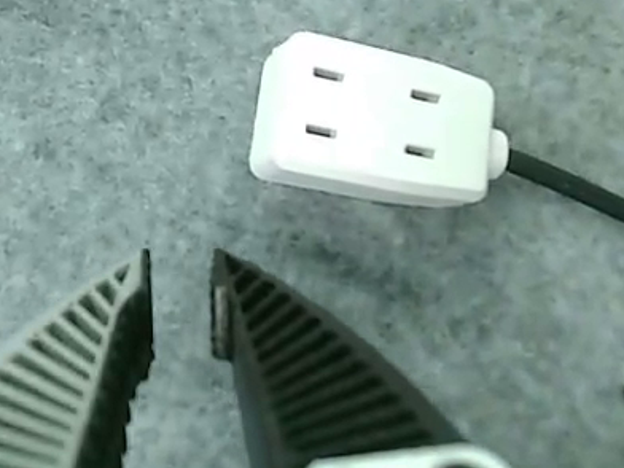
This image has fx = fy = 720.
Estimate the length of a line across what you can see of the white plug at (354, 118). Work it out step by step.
Actual span ≈ 5.8 cm
Endpoints: (258, 101), (509, 147)
Apparent span = sqrt((509 - 258)^2 + (147 - 101)^2) = 255 px
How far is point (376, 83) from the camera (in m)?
0.149
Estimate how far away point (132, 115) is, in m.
0.167
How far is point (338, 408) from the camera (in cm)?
8.9
